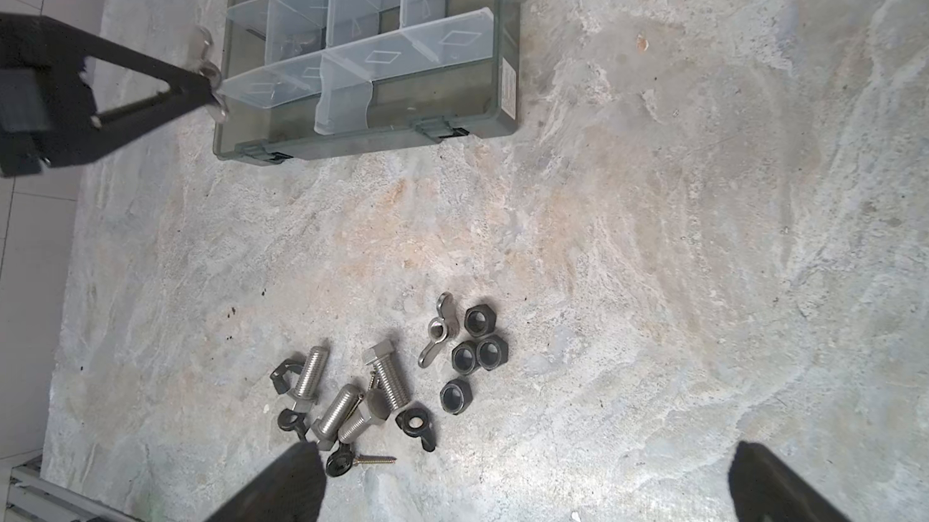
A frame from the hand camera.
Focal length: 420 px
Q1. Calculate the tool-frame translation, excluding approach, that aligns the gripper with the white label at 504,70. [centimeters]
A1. left: 1.1 centimeters / up: 4.7 centimeters

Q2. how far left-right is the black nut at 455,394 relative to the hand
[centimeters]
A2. left: 5.1 centimeters

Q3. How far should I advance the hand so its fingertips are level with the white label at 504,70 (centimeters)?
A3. 24.7 centimeters

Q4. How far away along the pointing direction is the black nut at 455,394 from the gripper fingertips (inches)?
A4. 6.7 inches

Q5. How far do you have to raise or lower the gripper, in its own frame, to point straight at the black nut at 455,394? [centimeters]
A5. down: 16.3 centimeters

